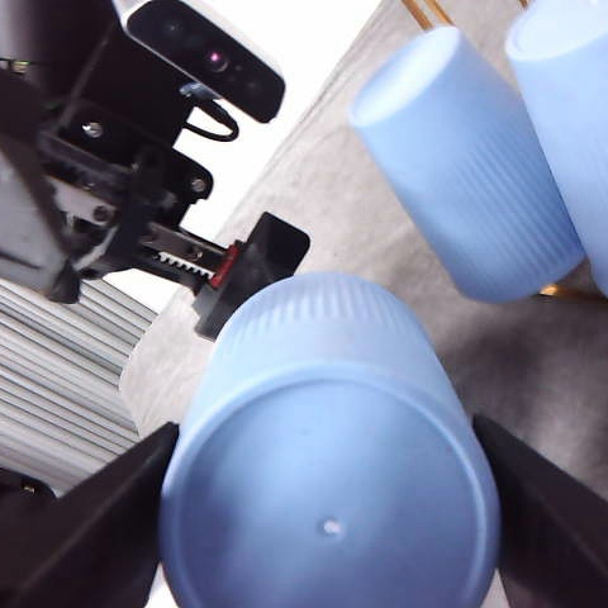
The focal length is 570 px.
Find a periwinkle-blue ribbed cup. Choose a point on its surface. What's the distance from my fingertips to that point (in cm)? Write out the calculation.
Where the fingertips would meet: pixel (328, 439), depth ≈ 12.3 cm
Periwinkle-blue ribbed cup: pixel (445, 127), depth ≈ 22.5 cm
Ahead = object depth - fingertip depth = 22.5 - 12.3 = 10.2 cm
Right of the fingertips ≈ 4.7 cm
Down from the fingertips ≈ -9.9 cm
Straight-line distance = √(ahead² + right² + down²) = √(10.2² + 4.7² + (-9.9)²) = 15.0 cm
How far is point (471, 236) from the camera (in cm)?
25.4
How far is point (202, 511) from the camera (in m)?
0.093
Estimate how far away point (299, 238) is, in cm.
30.4
